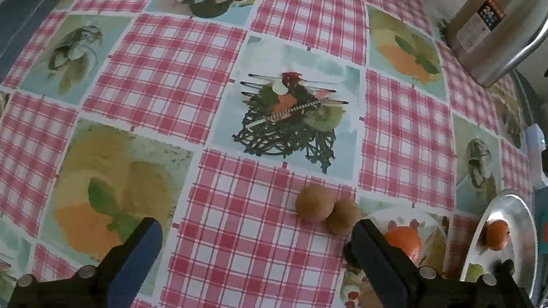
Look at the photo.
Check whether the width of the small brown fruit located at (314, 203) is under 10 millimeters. Nope
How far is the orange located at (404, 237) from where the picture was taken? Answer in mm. 145 millimeters
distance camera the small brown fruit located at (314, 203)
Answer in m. 0.156 meters
